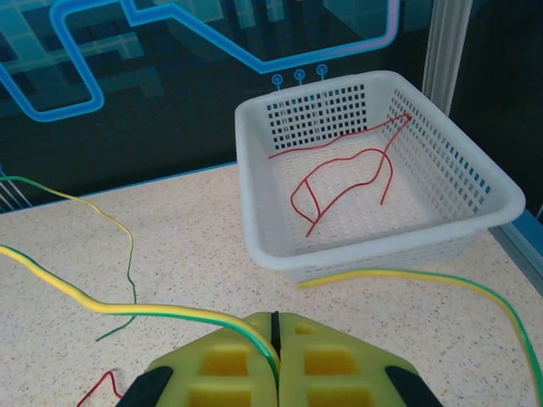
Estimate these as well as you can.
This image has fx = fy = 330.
Could you tell me the width of the white basket? Answer: Probably around 10.4 inches.
How far does the camera sit from the white basket? Answer: It's roughly 15.5 inches from the lens.
